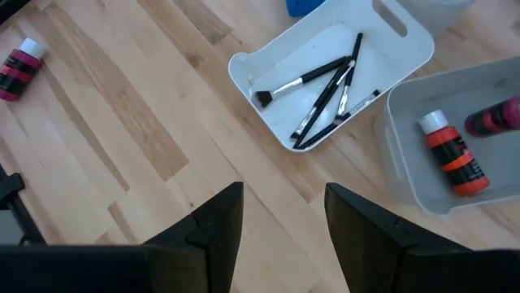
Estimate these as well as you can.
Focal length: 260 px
- If the white cap at x=434, y=121 were pushed directly toward the centre of the photo, which way would it move in the image, right or left?
= left
- Pushing it away from the image centre, which direction does the white cap at x=434, y=121 go: left or right?
= right
